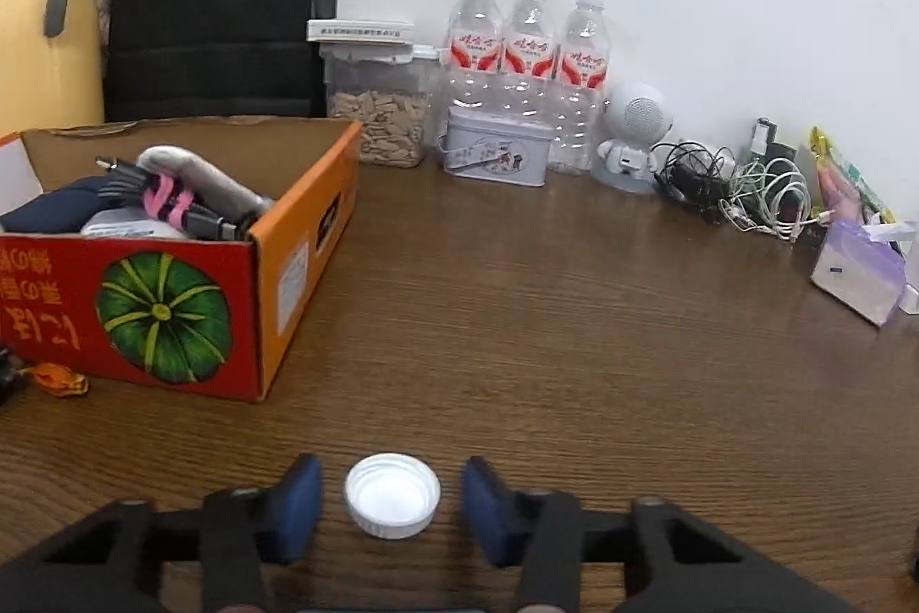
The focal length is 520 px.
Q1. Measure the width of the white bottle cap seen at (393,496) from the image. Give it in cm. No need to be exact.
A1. I'd estimate 3 cm.

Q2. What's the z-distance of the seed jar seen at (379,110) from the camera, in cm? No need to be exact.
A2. 47 cm or so.

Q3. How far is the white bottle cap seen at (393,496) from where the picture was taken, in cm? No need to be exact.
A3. Maybe 15 cm.

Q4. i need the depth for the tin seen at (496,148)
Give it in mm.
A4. Somewhere near 471 mm.

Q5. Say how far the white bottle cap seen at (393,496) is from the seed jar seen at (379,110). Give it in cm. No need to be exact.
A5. Just about 42 cm.

